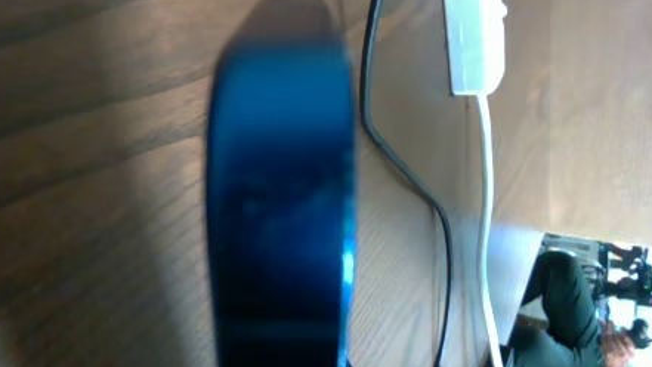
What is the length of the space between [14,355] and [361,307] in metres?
0.179

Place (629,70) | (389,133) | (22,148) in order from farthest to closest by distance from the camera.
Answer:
(629,70) > (389,133) > (22,148)

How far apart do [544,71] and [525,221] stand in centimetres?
20.6

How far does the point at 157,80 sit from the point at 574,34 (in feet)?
2.242

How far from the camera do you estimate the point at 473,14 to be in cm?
31.1

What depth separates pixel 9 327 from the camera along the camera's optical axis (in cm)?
9.9

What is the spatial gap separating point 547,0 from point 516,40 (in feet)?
0.590

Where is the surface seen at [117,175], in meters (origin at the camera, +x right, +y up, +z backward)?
(-0.053, 0.002, -0.119)

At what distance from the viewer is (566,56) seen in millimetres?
686

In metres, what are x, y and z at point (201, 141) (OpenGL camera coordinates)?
(-0.037, 0.013, -0.142)

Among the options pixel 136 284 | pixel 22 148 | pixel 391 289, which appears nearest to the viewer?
pixel 22 148

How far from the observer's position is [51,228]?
10.5 cm

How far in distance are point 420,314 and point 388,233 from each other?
91 millimetres

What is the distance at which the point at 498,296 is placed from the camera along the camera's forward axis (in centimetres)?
54.5

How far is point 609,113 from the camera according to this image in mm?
689

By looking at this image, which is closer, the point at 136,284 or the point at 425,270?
the point at 136,284

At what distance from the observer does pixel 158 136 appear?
0.130 m

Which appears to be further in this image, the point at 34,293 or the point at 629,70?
the point at 629,70

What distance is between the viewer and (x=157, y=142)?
0.129 meters

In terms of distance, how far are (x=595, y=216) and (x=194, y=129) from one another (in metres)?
0.773

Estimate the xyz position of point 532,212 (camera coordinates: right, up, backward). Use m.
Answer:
(0.286, -0.040, -0.686)

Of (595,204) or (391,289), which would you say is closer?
(391,289)

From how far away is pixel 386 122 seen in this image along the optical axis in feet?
0.859
